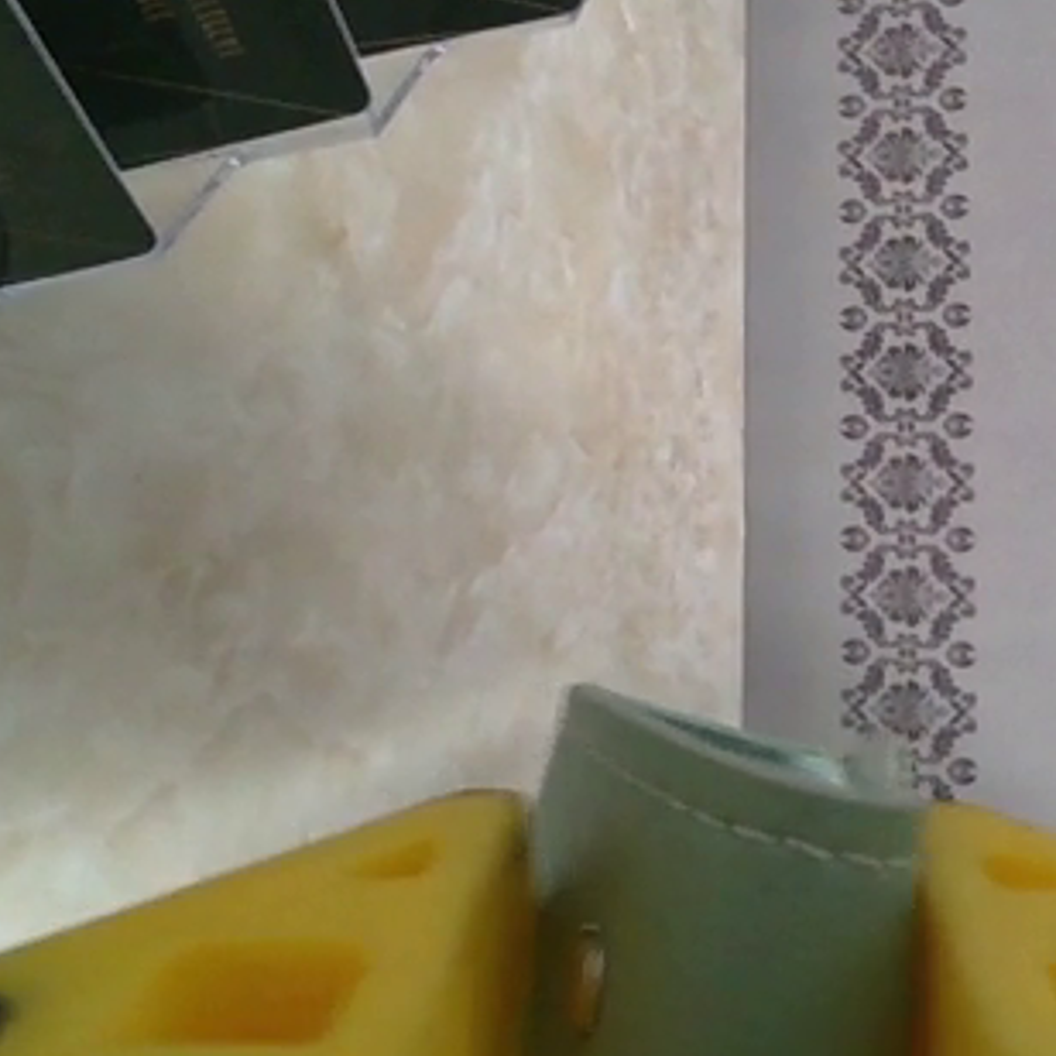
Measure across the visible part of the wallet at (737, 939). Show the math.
Actual size ≈ 2.2 cm
Opposite edges: (539, 933), (913, 945)
Apparent size = sqrt((913 - 539)^2 + (945 - 933)^2) = 374 px
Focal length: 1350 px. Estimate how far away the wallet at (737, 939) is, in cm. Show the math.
Distance from the camera = focal length * actual size / apparent size = 1350 * 2.2 / 374 = 7.9 cm
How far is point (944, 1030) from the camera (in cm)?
7.3
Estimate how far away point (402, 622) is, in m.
0.339
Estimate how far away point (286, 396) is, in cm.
29.2
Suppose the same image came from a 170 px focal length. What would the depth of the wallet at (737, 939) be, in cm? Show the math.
Distance from the camera = focal length * actual size / apparent size = 170 * 2.2 / 374 = 1.0 cm
